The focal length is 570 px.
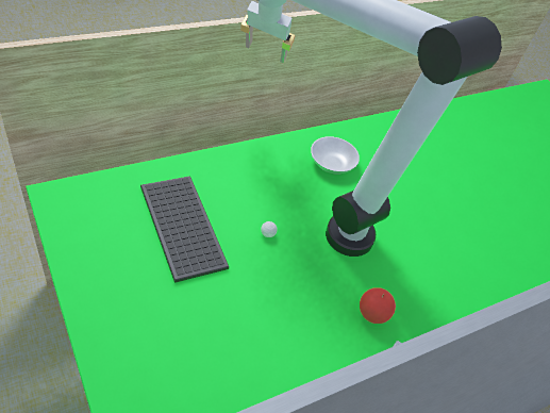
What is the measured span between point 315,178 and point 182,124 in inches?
17.07

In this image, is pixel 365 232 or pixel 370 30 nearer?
pixel 370 30

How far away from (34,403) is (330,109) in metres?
1.316

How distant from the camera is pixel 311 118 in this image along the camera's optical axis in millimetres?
1924

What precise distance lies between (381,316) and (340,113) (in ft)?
3.037

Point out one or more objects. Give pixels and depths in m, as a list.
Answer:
- bowl (334, 154): 1.642 m
- keyboard (183, 229): 1.364 m

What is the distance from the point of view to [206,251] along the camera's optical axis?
4.367 feet

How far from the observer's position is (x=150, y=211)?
54.71 inches

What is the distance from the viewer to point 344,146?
1.638 m

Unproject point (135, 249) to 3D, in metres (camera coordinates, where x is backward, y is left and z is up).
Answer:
(-1.325, 0.324, -0.100)

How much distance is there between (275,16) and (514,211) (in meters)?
0.883

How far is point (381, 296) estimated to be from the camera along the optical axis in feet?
4.106

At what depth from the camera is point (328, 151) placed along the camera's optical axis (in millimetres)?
1641

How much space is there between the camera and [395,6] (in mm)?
1003

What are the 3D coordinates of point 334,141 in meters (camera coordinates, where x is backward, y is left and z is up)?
(-1.640, -0.173, 0.190)

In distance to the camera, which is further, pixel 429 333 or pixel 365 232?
pixel 365 232

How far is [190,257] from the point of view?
1.314 metres

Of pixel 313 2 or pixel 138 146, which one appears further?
pixel 138 146
